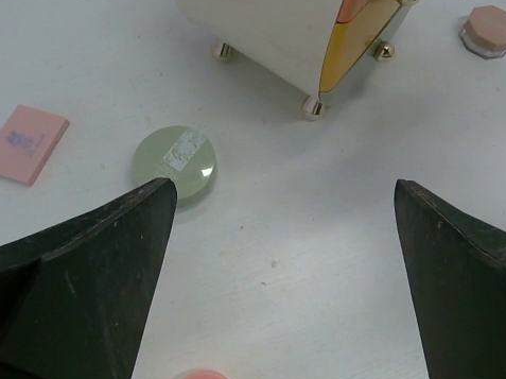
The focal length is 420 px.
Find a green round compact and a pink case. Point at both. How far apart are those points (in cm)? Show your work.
Green round compact: pixel (176, 153), depth: about 39.0 cm
Pink case: pixel (19, 153), depth: about 39.4 cm
Difference in the image plane: about 15.2 cm
Depth difference = 39.4 - 39.0 = 0.4 cm
Distance = sqrt(difference in the image plane^2 + depth difference^2) = sqrt(15.2^2 + 0.4^2) = 15.2 cm
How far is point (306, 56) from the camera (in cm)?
32.3
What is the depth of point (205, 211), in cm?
39.7
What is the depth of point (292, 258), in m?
0.386
